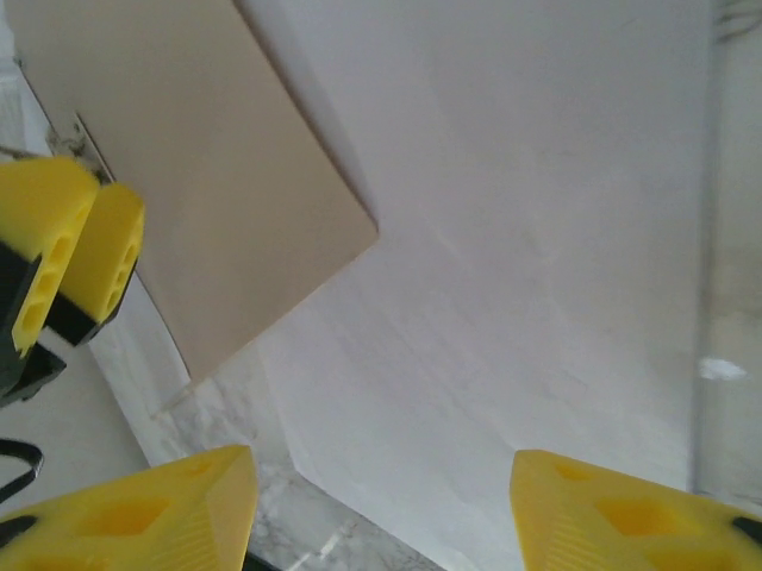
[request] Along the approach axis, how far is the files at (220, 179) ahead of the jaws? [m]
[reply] 0.148 metres.
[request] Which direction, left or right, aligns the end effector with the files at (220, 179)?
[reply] Left.
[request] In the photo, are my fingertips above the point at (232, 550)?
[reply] Yes.
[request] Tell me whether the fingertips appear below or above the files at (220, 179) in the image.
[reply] Below.
